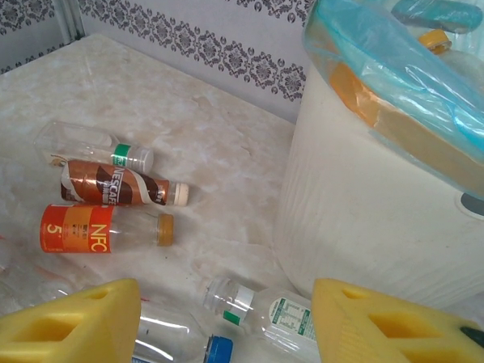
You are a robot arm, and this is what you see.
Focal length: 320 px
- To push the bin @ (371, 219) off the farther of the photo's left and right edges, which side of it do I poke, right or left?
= right
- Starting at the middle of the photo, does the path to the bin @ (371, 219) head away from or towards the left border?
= away from
